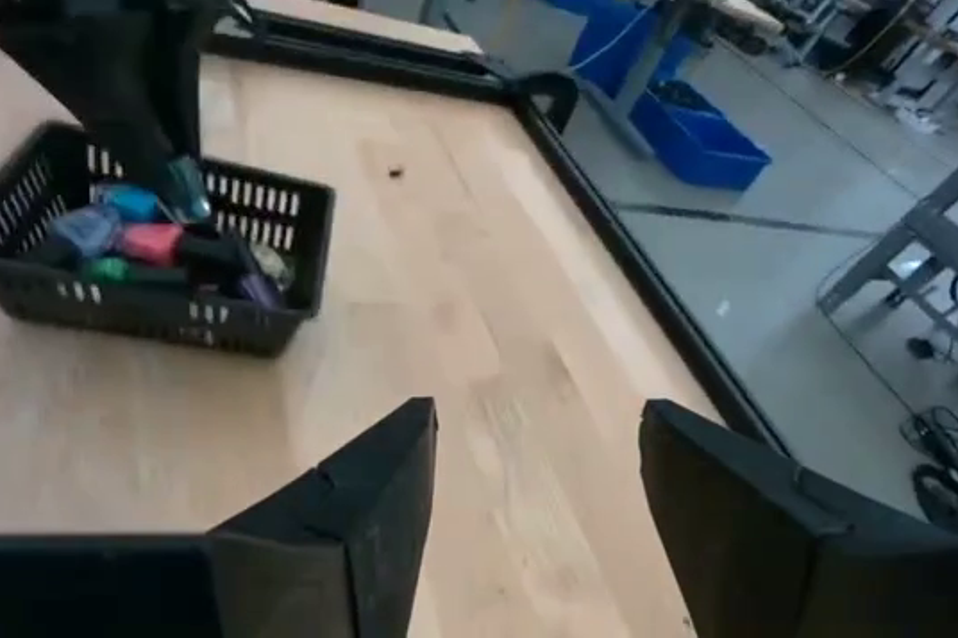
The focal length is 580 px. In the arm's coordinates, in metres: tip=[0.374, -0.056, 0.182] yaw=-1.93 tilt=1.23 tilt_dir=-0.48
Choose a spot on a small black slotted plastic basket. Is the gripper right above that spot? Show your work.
Small black slotted plastic basket: pixel (270, 208)
Where the gripper would land: below the picture
Error right in the picture ≈ -0.100 m
Error up in the picture ≈ 0.236 m
Picture right, in the arm's axes = (cos(yaw), sin(yaw)) = (cos(-1.93), sin(-1.93)) = (-0.352, -0.936)
Picture up, in the arm's axes = (-sin(yaw), cos(yaw)) = (0.936, -0.352)
Move = error right * picture right + error up * picture up = -0.100 * (-0.352, -0.936) + 0.236 * (0.936, -0.352) = (0.256, 0.011) m
Target = tip + move = (0.374, -0.056) + (0.256, 0.011) = (0.630, -0.045) m
Length of the move = sqrt(0.256^2 + 0.011^2) = 0.256 m
Lined up (within 0.02 m)? 0.256 >= 0.02, so no
